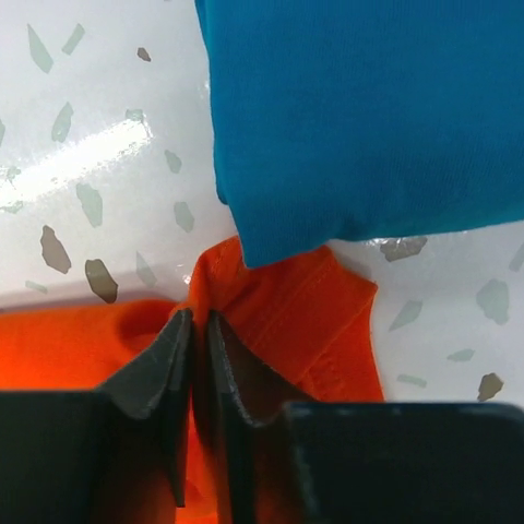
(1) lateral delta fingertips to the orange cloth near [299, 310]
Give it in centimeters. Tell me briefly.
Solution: Should be 3.5 cm to the right.
